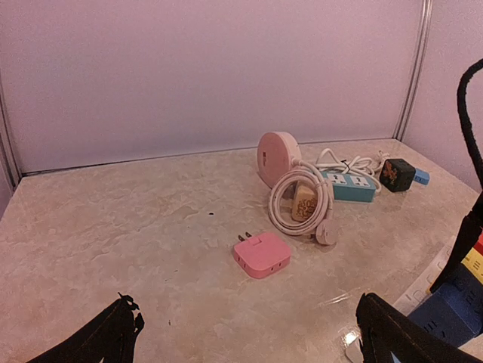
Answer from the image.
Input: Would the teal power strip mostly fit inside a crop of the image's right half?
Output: Yes.
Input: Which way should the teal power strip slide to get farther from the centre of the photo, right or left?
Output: Right.
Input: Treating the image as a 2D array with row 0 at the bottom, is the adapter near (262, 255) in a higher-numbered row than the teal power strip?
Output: No.
